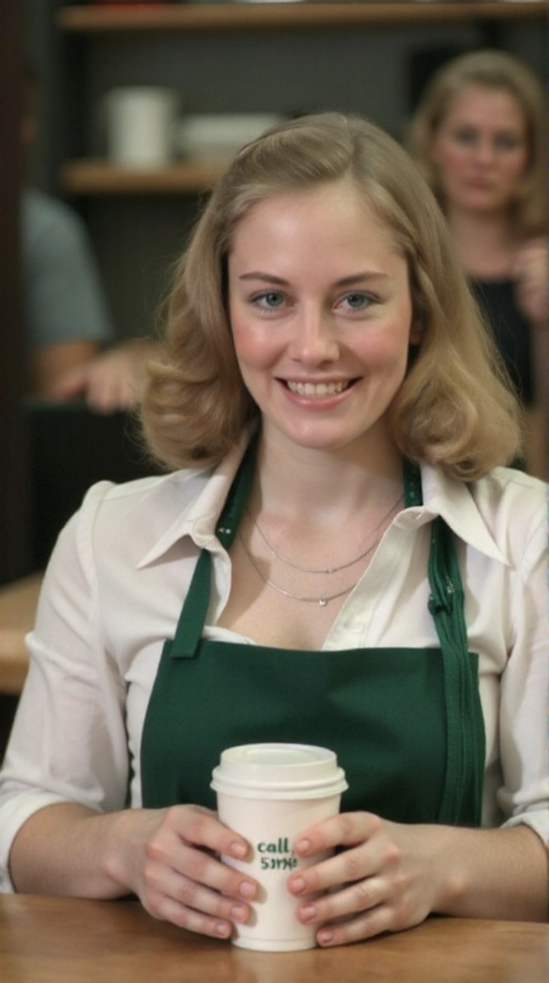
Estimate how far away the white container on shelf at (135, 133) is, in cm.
418.8
